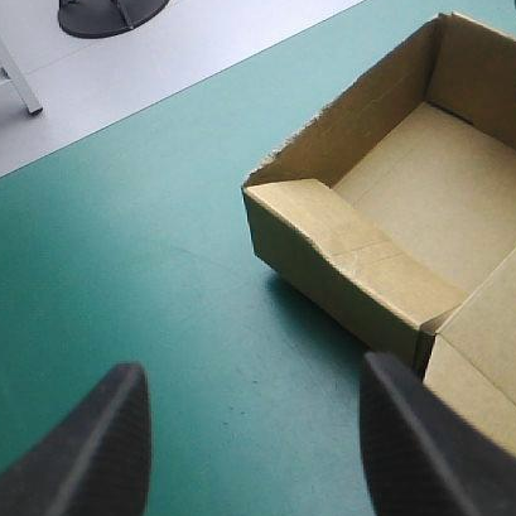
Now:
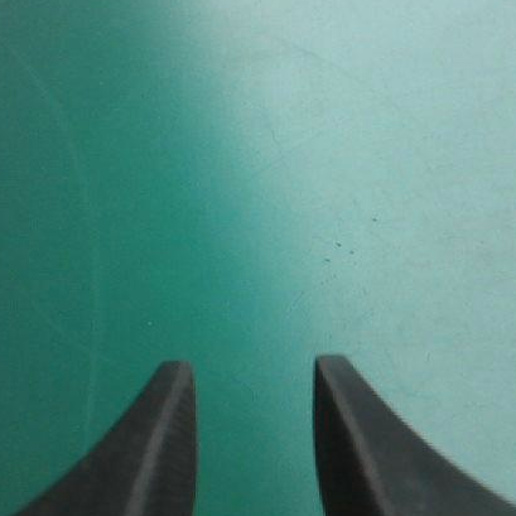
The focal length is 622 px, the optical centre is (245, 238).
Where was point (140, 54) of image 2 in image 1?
[42, 269]
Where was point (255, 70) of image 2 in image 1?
[141, 269]
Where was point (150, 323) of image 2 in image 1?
hidden
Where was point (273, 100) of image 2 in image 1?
[160, 293]
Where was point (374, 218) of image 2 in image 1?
[254, 381]
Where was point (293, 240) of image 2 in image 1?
[195, 411]
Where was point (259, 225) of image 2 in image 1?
[166, 403]
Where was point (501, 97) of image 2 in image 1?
hidden
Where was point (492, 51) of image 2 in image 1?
hidden
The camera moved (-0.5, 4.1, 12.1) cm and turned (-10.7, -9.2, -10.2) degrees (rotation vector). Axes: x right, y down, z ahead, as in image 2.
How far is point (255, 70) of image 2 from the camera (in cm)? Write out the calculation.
Match in image 1: (141, 269)
Lens distortion: small
Corrected for the turn = (141, 269) rotated by (10.7, 9.2, 10.2) degrees = (248, 143)
Shift in y = 143 − 70 = 73 px
Pixels from centre = 143 − 238 = -95 px
Depth = (focal length × move down − pixels from centre × move ahead) ÷ shift = (622 × 4.1 − (-95) × 12.1) ÷ 73 = (2550.2 − (-1149.5)) ÷ 73 = 3699.7 ÷ 73 = 50.7 cm
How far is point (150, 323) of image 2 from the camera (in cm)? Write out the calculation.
Match in image 1: hidden, so can't triangulate
Depth ≈ 41.2 cm
